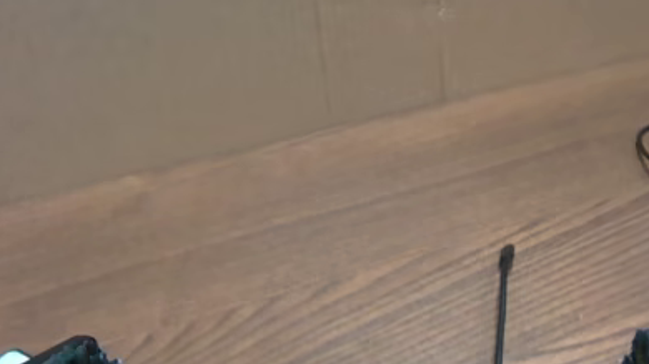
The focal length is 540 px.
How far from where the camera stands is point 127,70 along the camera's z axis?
57.2cm

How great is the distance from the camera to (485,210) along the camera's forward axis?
481 mm

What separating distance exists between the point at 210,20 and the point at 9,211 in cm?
29.1

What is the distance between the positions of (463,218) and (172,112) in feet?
1.10

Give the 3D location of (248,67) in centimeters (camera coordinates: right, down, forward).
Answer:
(-8.1, -12.6, 59.8)

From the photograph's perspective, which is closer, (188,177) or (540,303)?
(540,303)

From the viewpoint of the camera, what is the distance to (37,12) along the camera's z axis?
52.7cm

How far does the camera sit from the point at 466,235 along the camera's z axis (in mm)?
456

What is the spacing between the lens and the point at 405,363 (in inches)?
14.10

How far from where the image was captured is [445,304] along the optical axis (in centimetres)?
39.4

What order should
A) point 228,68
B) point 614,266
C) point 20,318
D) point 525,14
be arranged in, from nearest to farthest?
point 614,266
point 20,318
point 228,68
point 525,14

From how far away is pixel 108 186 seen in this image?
61.1 cm

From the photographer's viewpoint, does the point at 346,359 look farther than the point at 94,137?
No

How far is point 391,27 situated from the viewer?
61.5 cm

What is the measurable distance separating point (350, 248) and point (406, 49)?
0.28 m

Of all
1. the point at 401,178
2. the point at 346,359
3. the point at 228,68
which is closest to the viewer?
the point at 346,359

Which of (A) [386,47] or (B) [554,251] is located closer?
(B) [554,251]

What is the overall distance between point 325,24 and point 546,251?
33.8 cm

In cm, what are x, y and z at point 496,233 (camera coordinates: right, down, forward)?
(14.7, 4.4, 45.1)

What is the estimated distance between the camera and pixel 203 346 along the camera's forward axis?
0.40 metres

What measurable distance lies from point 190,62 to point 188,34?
3.0 centimetres

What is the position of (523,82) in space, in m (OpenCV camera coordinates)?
(0.262, -0.131, 0.690)

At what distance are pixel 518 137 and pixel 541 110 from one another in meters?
0.07
